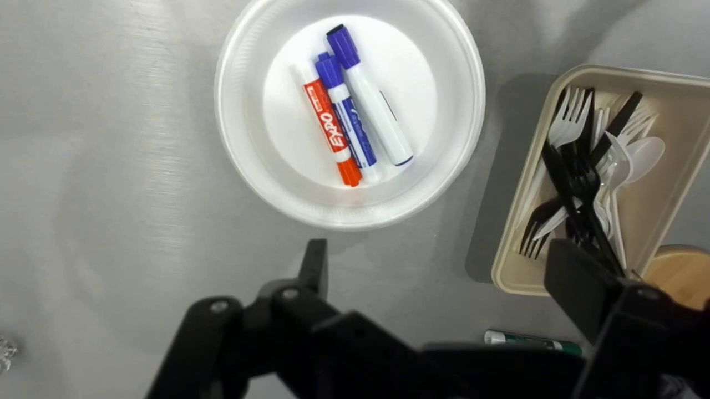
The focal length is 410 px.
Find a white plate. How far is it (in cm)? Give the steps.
Position in the image: (412, 39)
Edges: (216, 115), (483, 115)
Size in pixels = 483 - 216 = 267 px
Actual size: about 22.3 cm
Depth = focal length * actual size / size in pixels = 410 * 22.3 / 267 = 34.2 cm
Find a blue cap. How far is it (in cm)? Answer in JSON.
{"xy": [339, 35], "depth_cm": 32.2}
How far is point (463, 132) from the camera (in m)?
0.353
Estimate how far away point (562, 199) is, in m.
0.384
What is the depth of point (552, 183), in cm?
39.1
